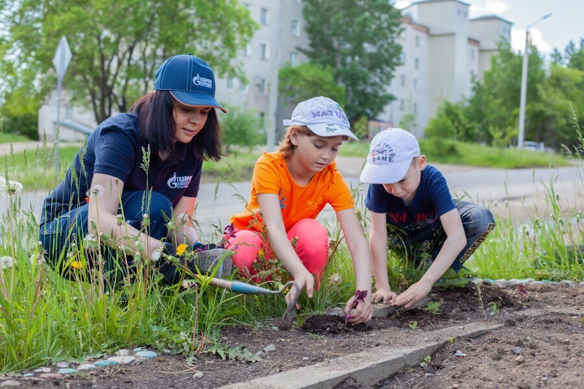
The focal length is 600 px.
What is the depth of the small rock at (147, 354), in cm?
217.0
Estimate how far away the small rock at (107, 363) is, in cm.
203.9
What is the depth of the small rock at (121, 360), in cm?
209.6
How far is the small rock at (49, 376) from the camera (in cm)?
189.2
